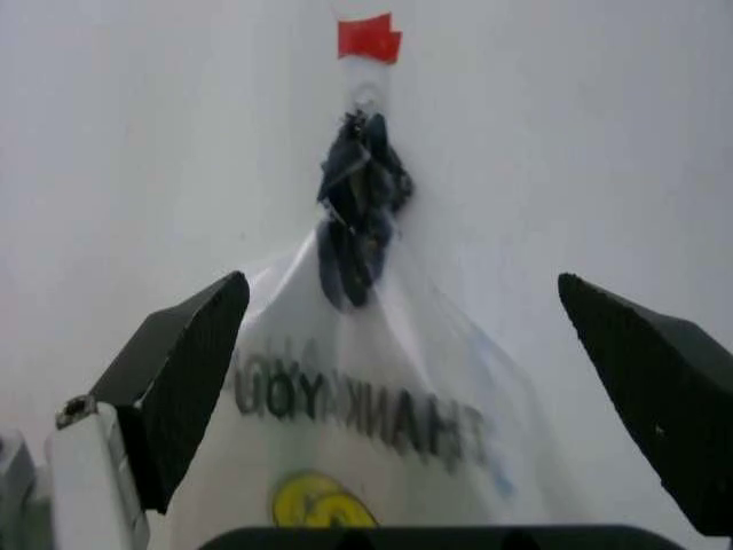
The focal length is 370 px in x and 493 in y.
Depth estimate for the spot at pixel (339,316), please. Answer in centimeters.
31.3 centimeters

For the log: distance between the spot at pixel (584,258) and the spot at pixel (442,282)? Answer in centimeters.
10.8 centimeters

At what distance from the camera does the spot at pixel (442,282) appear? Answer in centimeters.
31.3 centimeters

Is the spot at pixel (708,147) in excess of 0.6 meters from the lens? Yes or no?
no

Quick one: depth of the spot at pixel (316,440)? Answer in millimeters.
316 millimeters

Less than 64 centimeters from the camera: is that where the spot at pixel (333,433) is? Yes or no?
yes

